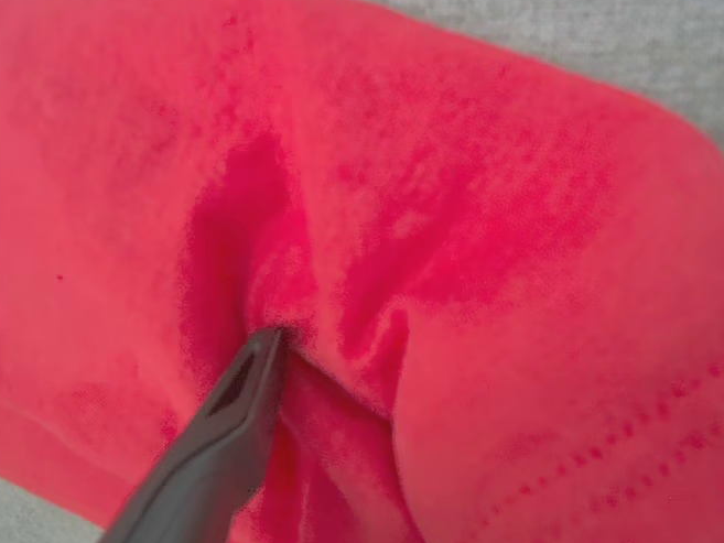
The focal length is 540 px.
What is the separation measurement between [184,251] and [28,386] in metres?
0.085

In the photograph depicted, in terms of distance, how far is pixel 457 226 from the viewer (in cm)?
8.8

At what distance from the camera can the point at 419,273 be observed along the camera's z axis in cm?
9.2

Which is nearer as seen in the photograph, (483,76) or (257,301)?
(483,76)

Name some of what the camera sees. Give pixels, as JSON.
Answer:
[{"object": "garment", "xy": [47, 175]}]

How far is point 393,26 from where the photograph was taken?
91mm

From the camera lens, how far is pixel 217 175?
0.348 feet

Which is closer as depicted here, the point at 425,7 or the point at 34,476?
the point at 425,7

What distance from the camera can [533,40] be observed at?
0.286ft

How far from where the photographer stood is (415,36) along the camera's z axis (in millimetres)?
89

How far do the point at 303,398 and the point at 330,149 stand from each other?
0.048 meters

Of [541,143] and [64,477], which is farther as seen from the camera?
[64,477]

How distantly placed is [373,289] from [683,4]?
64 millimetres

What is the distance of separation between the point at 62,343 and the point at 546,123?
131 mm

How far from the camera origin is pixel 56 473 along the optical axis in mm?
157

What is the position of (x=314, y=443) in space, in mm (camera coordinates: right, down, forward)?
(-9, 34, 104)

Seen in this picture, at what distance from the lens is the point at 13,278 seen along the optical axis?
14.8cm

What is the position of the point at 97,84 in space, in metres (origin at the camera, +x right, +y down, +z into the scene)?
(-0.054, -0.039, 0.116)
